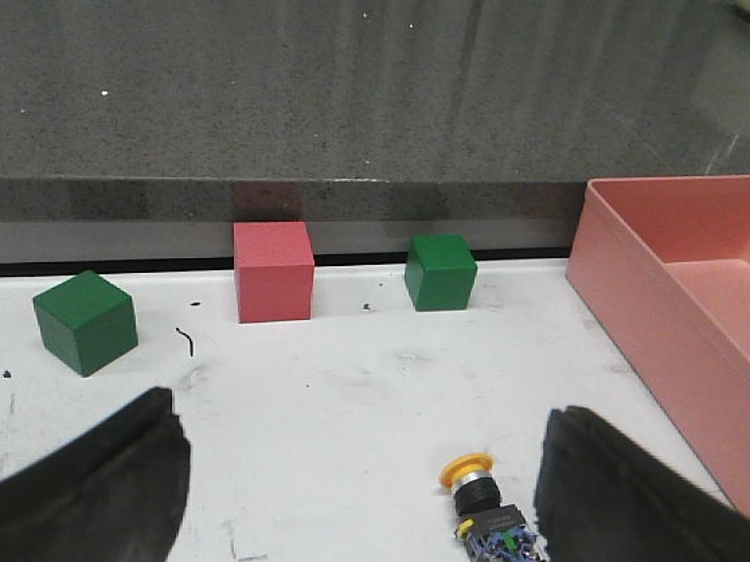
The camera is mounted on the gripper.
### What gripper opening do I need for the green cube at [85, 315], in m?
0.073 meters

### Estimate how far the green cube at [85, 315] lies from the pink bin at [688, 265] in the physical scene. (in m)
0.578 meters

### To grasp the pink cube at [273, 254], what opening width is needed, in m?
0.060 meters

